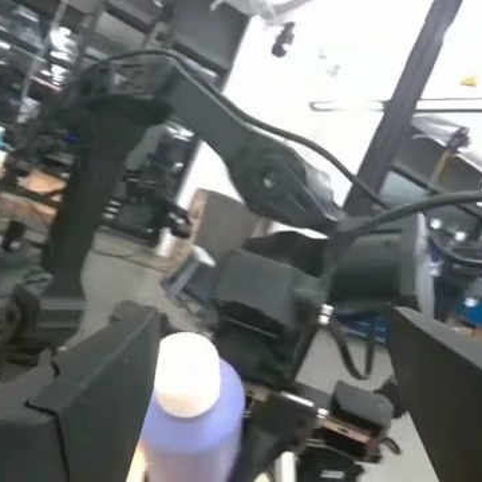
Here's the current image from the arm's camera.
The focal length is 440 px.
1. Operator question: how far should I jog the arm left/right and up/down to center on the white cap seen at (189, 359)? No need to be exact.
32 millimeters left / 48 millimeters down
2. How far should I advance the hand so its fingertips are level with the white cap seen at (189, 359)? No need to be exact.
53 millimeters
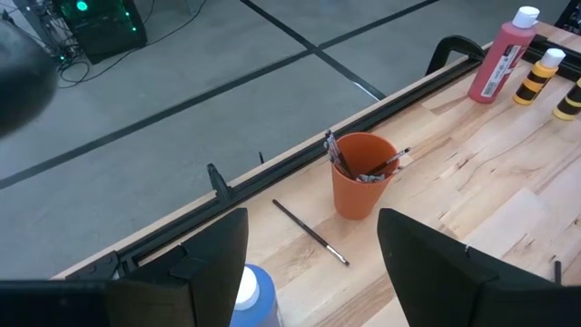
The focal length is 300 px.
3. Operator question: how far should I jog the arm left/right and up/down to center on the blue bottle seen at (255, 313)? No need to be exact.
38 millimeters left / 125 millimeters down
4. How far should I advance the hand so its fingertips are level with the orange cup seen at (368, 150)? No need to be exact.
273 millimeters
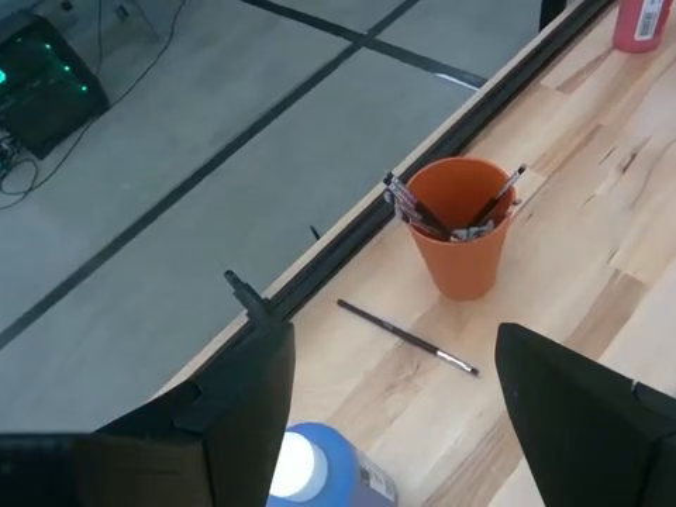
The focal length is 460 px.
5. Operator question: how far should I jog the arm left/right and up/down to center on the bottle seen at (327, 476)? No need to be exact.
27 millimeters left / 115 millimeters down
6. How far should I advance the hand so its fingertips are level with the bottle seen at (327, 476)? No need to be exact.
70 millimeters
